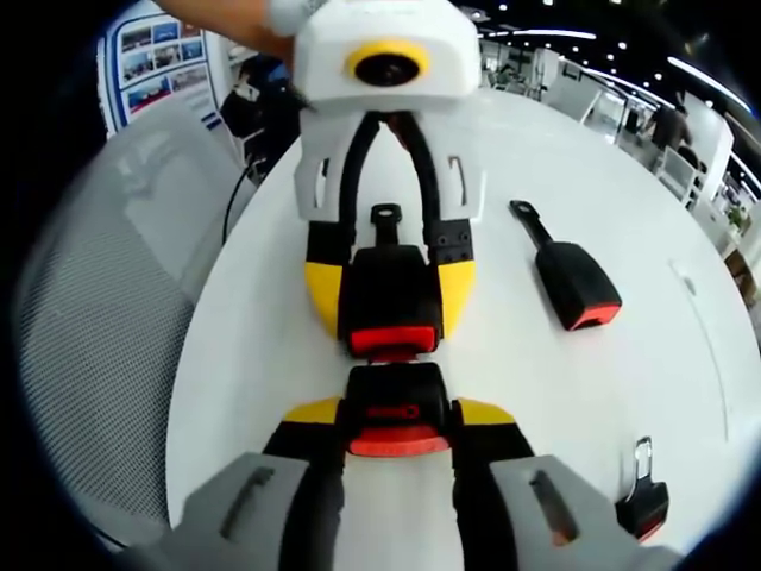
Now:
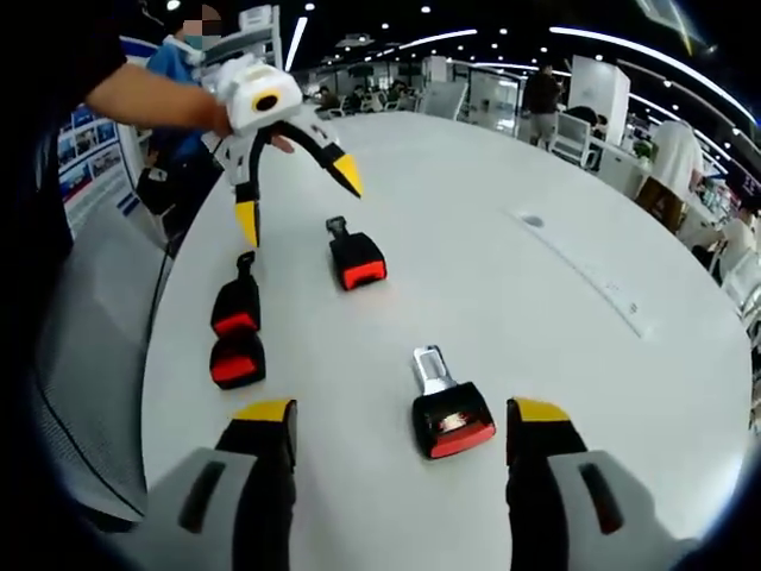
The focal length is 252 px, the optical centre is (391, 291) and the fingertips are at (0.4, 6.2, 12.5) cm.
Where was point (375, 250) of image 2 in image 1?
[608, 286]
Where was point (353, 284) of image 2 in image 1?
[579, 325]
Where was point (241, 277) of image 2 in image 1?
[383, 246]
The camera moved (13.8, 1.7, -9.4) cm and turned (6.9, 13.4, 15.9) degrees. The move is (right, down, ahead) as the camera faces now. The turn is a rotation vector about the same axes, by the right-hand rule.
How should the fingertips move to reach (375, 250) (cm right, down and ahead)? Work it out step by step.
Match in image 1: (608, 286)
Lens distortion: too large to triangulate
Depth by eye ≈ 26.1 cm
Right of the camera ≈ -1.7 cm
Down from the camera ≈ -4.4 cm
From the fingertips = (right, down, depth) - fingertips = (-1.7, -4.4, 26.1) - (0.4, 6.2, 12.5) = (-2.1, -10.6, 13.6) cm
Would closing now pinch that exact spot? no
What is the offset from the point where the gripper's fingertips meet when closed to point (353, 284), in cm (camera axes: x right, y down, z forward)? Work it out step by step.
Match in image 1: (579, 325)
Lens distortion: too large to triangulate
Depth by eye ≈ 25.6 cm
Right of the camera = (x - centre x) × depth / focal length = (353 - 391) × 25.6 / 252 = -3.9 cm
Down from the camera = (y - centre y) × depth / focal length = (284 - 291) × 25.6 / 252 = -0.7 cm
From the fingertips = (right, down, depth) - fingertips = (-3.9, -0.7, 25.6) - (0.4, 6.2, 12.5) = (-4.3, -6.9, 13.1) cm
Would closing now pinch that exact spot? no
